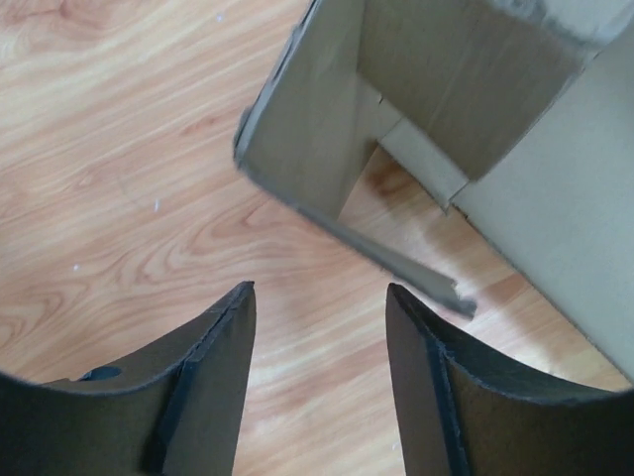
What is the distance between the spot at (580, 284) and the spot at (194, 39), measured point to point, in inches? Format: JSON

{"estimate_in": 11.3}

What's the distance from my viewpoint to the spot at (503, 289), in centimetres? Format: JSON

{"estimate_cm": 26.3}

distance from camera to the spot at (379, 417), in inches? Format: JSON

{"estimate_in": 10.3}

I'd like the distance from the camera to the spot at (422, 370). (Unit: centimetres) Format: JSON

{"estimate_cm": 9.5}

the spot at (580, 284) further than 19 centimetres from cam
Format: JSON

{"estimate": true}

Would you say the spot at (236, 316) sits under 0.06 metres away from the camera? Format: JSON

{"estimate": false}

